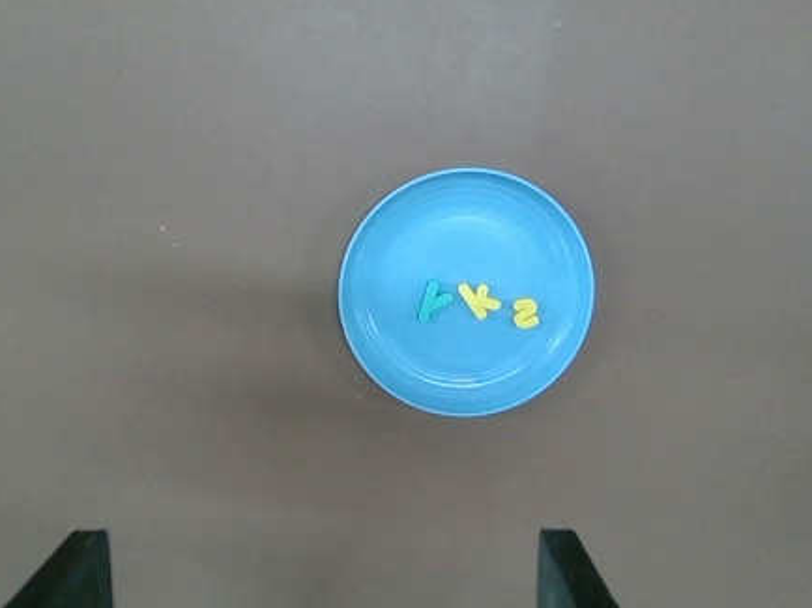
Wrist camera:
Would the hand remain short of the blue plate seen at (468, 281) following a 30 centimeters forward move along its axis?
Yep.
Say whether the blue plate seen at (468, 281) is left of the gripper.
Nope.
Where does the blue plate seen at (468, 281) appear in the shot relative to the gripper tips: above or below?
Above.
